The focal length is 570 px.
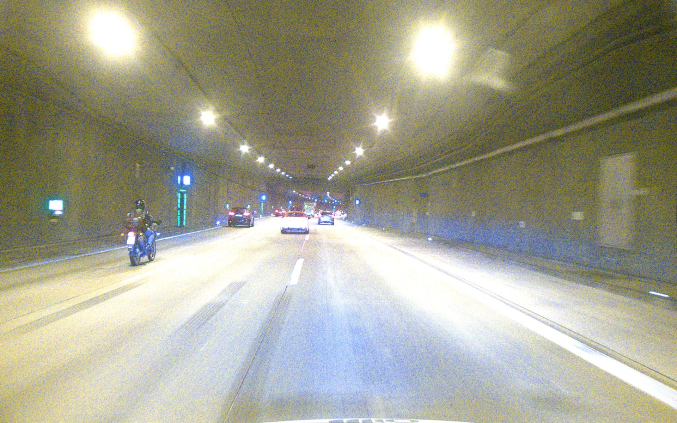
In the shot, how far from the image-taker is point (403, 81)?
18.3 m

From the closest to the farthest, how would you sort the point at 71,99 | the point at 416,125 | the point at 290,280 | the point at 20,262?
the point at 290,280 < the point at 20,262 < the point at 71,99 < the point at 416,125

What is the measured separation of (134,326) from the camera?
758 centimetres

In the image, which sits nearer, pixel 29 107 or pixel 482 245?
pixel 29 107

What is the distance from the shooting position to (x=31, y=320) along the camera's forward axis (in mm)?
7984

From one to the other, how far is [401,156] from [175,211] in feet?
49.5

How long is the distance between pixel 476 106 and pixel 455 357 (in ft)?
52.0

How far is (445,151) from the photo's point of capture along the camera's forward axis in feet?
103

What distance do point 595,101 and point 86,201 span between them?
18569 millimetres

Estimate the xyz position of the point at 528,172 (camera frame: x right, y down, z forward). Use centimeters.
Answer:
(612, -112, 1893)

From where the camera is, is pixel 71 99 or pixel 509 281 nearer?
pixel 509 281

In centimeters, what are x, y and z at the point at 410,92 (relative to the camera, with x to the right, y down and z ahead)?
(225, -374, 1939)

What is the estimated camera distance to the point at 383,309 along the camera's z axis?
29.9 ft

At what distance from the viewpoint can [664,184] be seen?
1147 cm

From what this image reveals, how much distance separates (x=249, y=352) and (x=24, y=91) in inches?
600

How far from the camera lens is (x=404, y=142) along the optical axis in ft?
95.3

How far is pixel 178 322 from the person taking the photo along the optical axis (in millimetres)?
7883

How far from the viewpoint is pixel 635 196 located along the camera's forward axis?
41.0ft

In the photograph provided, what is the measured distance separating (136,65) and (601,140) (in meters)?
13.6

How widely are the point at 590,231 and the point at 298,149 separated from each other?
2255cm

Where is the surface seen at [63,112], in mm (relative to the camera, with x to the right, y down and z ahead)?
(-9749, -3156, 19820)

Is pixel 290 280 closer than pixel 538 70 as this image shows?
Yes

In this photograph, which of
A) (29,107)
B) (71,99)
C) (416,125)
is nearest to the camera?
(29,107)
